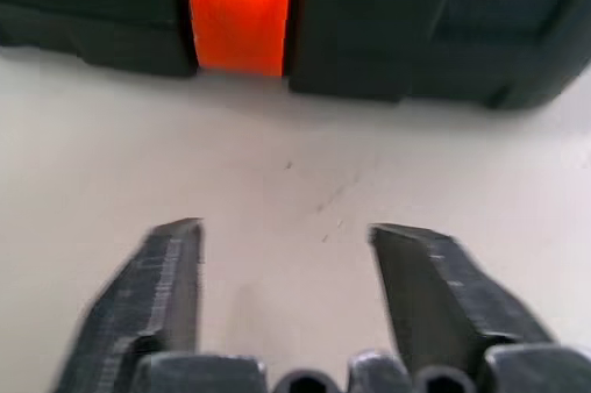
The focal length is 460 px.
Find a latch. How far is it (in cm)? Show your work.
Location: (237, 11)
Edge pixels: (190, 7), (287, 15)
Size in pixels = sqrt((287 - 190)^2 + (15 - 7)^2) = 97 px
Actual size ≈ 2.7 cm
Depth = focal length * actual size / size in pixels = 460 * 2.7 / 97 = 12.8 cm
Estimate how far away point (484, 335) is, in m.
0.063
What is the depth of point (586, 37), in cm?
12.4
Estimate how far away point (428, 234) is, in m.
0.088
